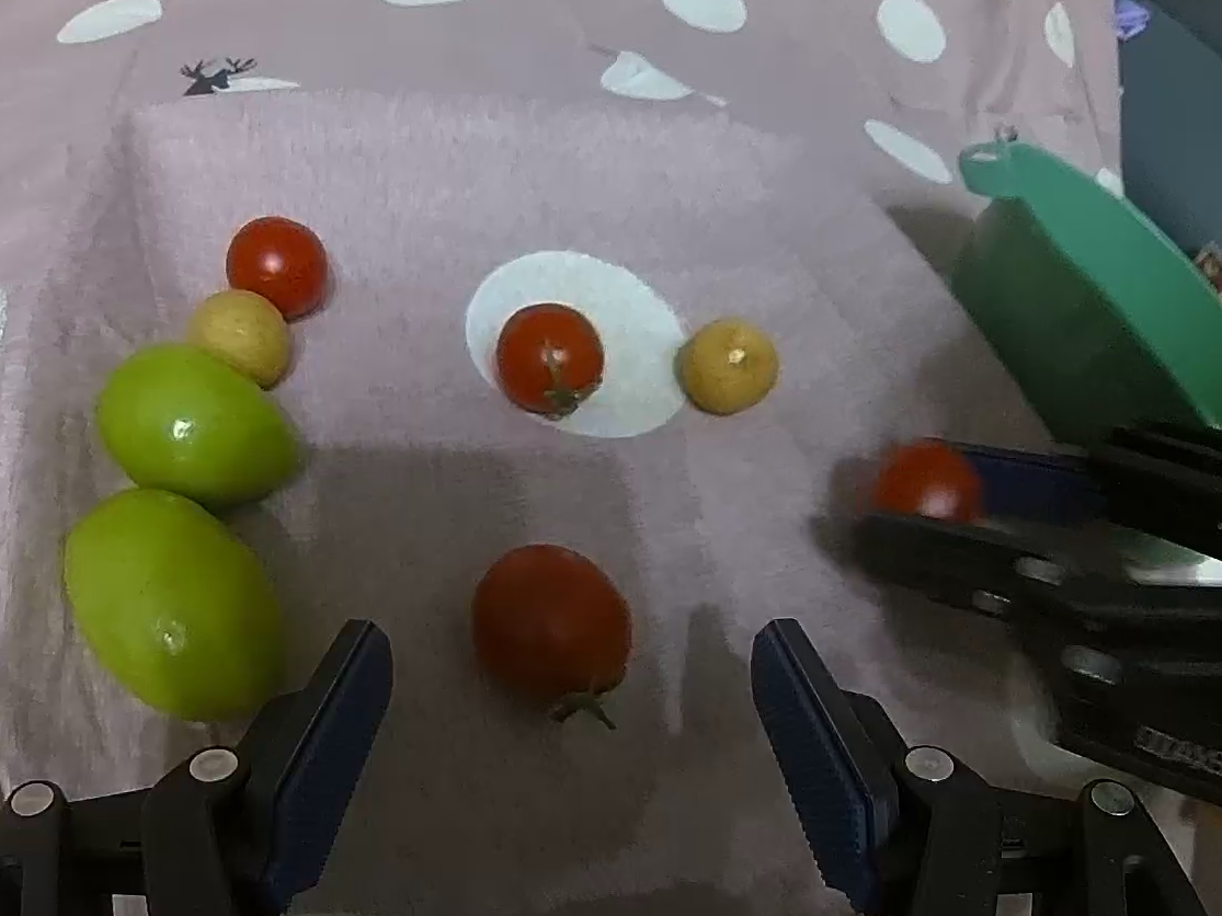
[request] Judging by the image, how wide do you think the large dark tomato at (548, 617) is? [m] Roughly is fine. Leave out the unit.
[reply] 0.03
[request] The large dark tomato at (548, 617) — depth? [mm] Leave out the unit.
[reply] 117
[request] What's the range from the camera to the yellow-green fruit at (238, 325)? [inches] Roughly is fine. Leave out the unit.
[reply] 6
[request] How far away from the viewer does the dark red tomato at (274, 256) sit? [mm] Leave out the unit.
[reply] 158
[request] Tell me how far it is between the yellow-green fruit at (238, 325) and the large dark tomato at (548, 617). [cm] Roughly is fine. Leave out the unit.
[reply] 10
